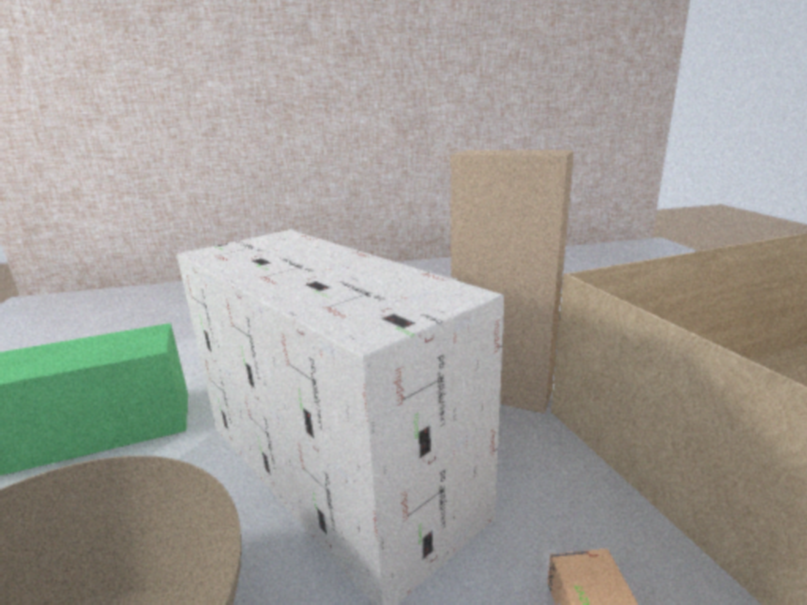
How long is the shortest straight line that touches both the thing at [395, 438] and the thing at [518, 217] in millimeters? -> 94
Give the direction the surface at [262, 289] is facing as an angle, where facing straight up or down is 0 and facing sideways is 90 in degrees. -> 1
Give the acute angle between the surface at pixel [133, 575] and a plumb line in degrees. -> 42
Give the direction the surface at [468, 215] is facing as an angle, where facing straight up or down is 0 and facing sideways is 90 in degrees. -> 90
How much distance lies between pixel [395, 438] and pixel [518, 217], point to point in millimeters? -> 224
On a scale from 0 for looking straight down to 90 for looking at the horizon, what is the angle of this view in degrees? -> 68
